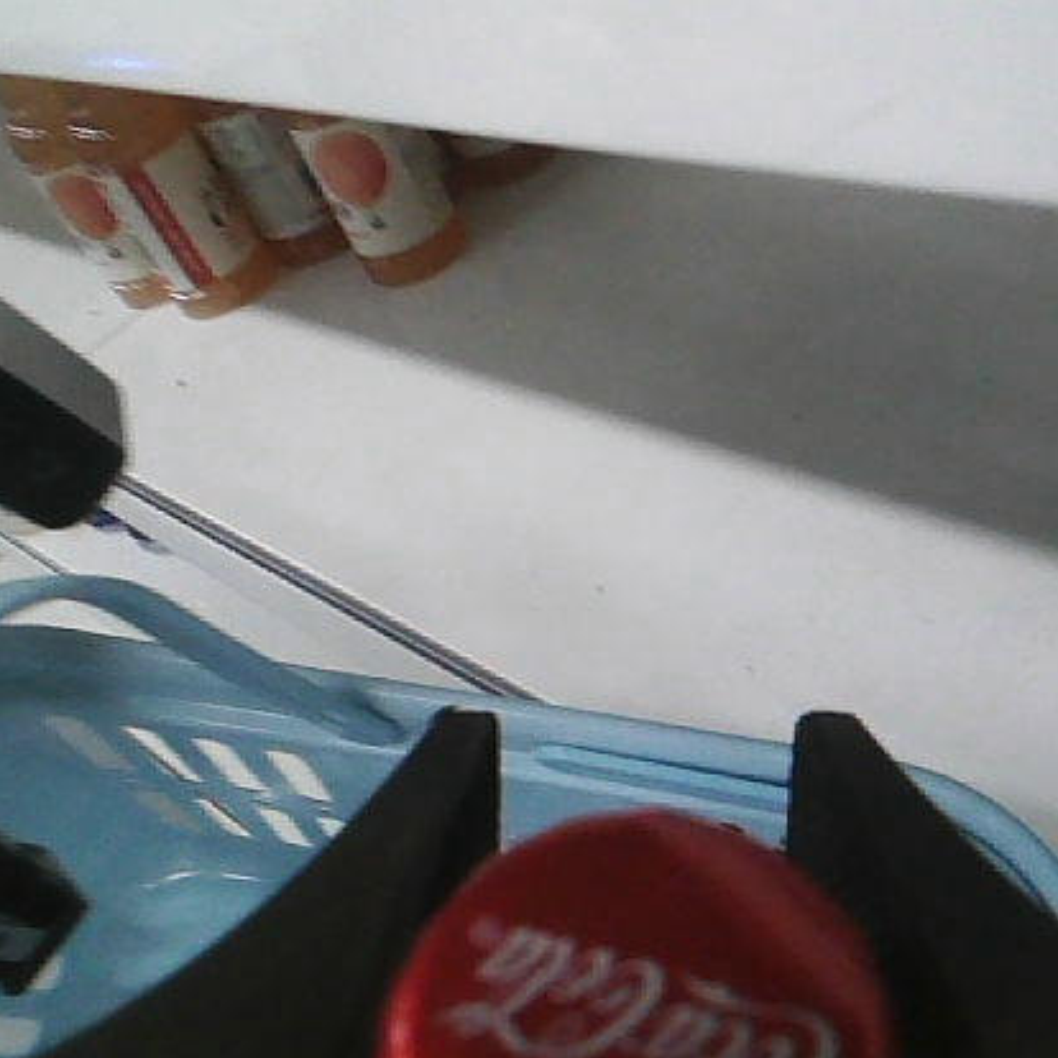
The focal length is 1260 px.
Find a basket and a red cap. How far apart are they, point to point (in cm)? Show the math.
Basket: at (54, 760), depth ≈ 28.4 cm
Red cap: at (640, 977), depth ≈ 7.4 cm
Offset across the image ≈ 13.7 cm
Depth offset = 28.4 - 7.4 = 21.0 cm
Distance = sqrt(offset across the image^2 + depth offset^2) = sqrt(13.7^2 + 21.0^2) = 25.1 cm
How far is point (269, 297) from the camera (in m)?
0.706
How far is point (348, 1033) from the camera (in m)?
0.066
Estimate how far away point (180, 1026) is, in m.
0.068
